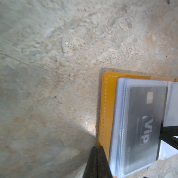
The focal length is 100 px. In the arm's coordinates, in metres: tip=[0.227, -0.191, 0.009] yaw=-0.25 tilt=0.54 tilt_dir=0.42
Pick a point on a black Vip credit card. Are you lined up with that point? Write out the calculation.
Black Vip credit card: at (147, 123)
Going straight down, the gripper lands at: (98, 149)
Gap right in the image ≈ 0.052 m
Gap up in the image ≈ 0.020 m
Image right, in the arm's axes = (cos(yaw), sin(yaw)) = (cos(-0.25), sin(-0.25)) = (0.969, -0.247)
Image up, in the arm's axes = (-sin(yaw), cos(yaw)) = (0.247, 0.969)
Move = gap right × image right + gap up × image up = 0.052 × (0.969, -0.247) + 0.020 × (0.247, 0.969) = (0.055, 0.007) m
New position = tip + move = (0.227, -0.191) + (0.055, 0.007) = (0.282, -0.184) m
Length of the move = √(0.055² + 0.007²) = 0.055 m
Lined up (within 0.02 m)? 0.055 ≥ 0.02, so no
